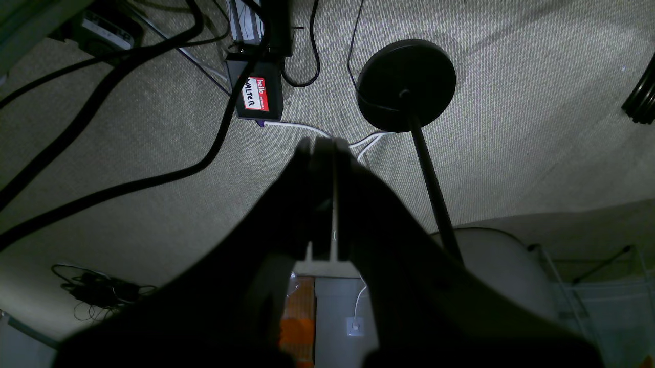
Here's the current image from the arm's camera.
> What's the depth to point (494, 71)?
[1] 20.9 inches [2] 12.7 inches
1
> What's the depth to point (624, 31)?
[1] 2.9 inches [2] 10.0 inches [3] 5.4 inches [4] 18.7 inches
4
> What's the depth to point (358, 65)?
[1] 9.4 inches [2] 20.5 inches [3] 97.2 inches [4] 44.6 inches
2
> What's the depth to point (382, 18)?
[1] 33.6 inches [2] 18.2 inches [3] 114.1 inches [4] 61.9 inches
2
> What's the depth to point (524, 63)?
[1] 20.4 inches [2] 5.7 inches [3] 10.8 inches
1
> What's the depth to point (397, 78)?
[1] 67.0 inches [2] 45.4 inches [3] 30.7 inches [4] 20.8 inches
4
